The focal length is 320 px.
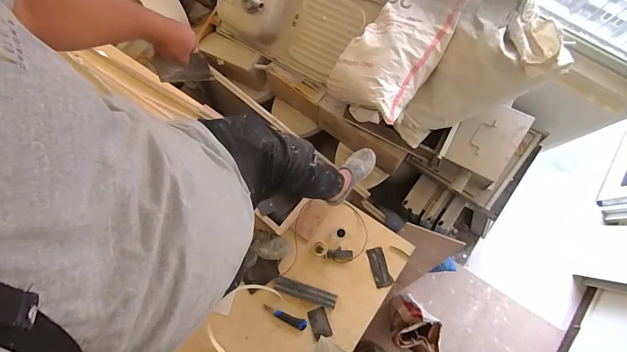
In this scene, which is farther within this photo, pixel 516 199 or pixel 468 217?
pixel 516 199

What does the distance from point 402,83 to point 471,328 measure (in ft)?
5.235

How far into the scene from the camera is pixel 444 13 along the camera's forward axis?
3.933ft

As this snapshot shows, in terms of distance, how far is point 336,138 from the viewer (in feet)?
5.572

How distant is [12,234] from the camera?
0.171m

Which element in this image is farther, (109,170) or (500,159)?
(500,159)

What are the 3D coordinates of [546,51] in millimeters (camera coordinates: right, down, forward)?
(793, -423, 1095)

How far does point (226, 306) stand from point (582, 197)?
238.0 centimetres

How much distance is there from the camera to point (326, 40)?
1493mm

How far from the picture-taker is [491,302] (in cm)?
196.6

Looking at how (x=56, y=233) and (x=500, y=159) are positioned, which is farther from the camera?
(x=500, y=159)

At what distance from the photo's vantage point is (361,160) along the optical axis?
1.202 meters

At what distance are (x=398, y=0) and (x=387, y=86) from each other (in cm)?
39.1

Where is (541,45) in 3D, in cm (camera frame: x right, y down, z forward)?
(78.2, -44.8, 110.5)

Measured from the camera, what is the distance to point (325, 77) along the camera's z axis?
60.64 inches

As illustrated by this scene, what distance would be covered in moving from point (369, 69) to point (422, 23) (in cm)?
27.8

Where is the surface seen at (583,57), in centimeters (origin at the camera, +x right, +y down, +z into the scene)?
(103.5, -45.6, 123.6)

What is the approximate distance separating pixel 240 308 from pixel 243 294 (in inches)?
2.10

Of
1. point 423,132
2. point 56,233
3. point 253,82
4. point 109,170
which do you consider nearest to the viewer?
point 56,233

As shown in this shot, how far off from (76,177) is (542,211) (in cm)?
277.4

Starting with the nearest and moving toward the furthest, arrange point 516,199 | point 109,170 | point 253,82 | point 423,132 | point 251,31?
point 109,170, point 423,132, point 251,31, point 253,82, point 516,199

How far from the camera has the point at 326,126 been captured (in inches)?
66.60

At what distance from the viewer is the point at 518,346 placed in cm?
189.9
